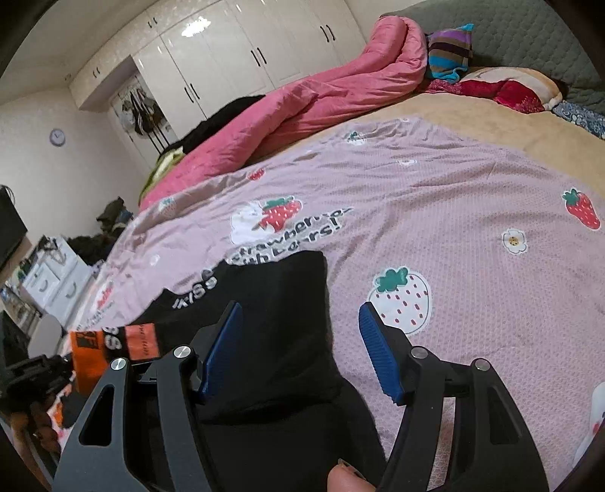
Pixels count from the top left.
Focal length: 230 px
Point (427, 223) sits 23.6 centimetres from the camera.
Point (205, 299) sits 29.9 centimetres from the camera.
Point (156, 379) sits 6.1 centimetres from the camera.
Point (340, 162) sits 45.4 centimetres from the camera.
Point (215, 421) sits 16.1 centimetres from the camera.
